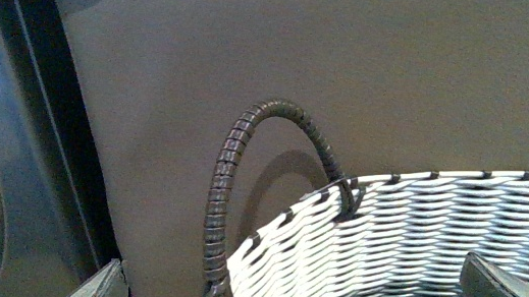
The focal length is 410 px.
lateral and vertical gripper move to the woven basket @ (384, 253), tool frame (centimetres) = 10.5 right / 16.1 down
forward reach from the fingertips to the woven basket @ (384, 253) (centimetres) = 19.0
